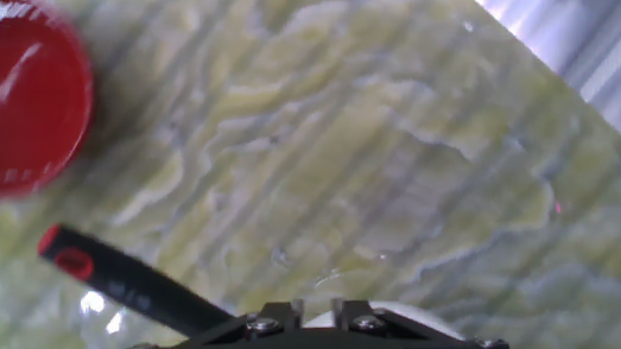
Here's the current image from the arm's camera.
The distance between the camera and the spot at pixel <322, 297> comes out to 0.445m.
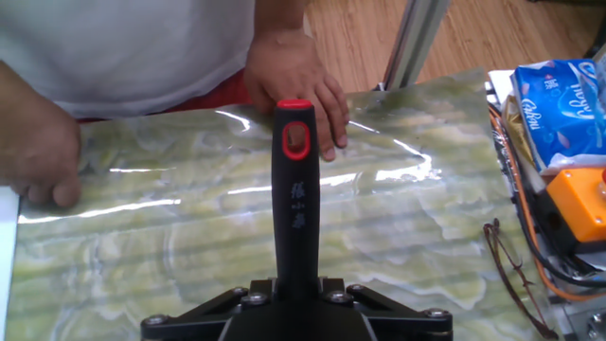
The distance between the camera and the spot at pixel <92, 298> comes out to 0.465m.
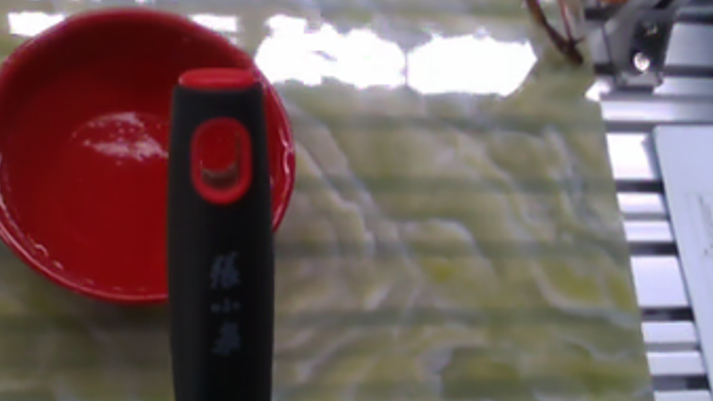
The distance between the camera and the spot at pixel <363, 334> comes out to 0.527m.
